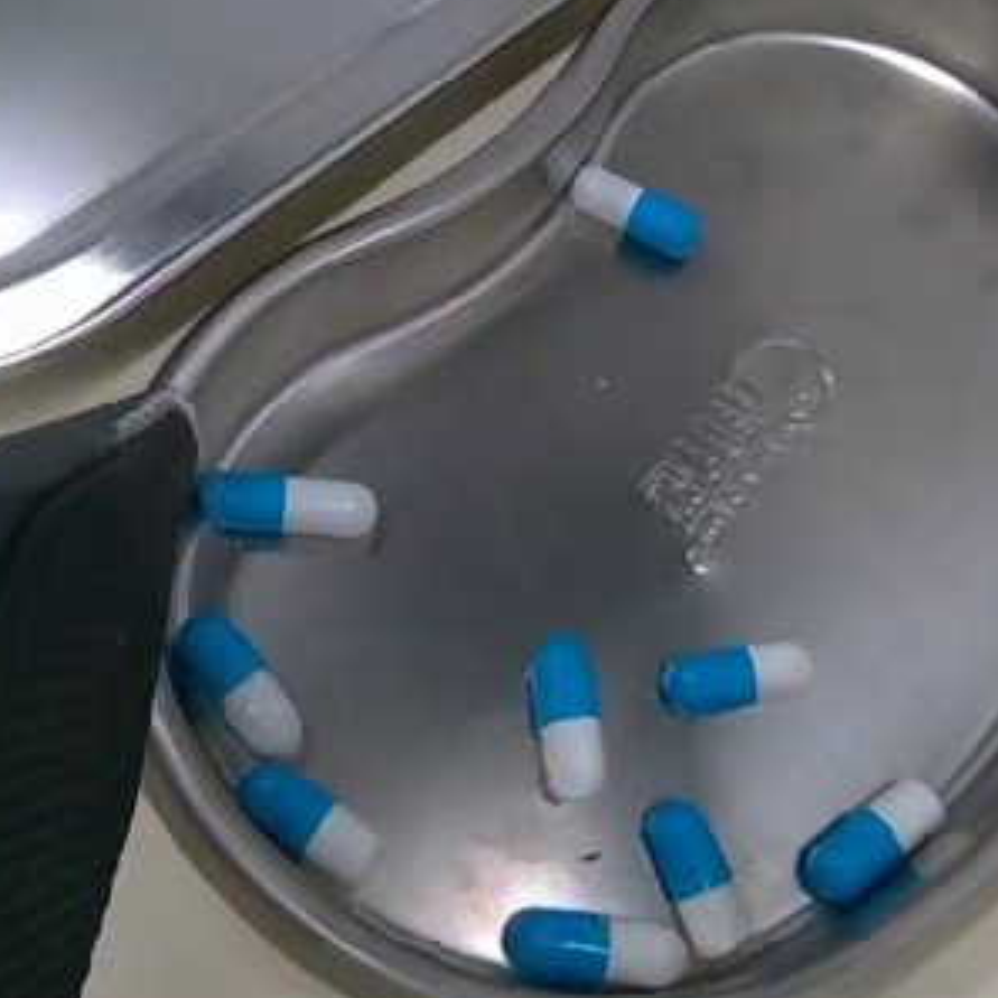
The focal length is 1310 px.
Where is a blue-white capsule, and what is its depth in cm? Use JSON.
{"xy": [650, 216], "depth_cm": 20.1}
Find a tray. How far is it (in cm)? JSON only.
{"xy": [955, 206], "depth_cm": 21.7}
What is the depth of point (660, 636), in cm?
17.6
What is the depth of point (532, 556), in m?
0.178
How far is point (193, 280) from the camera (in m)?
0.176
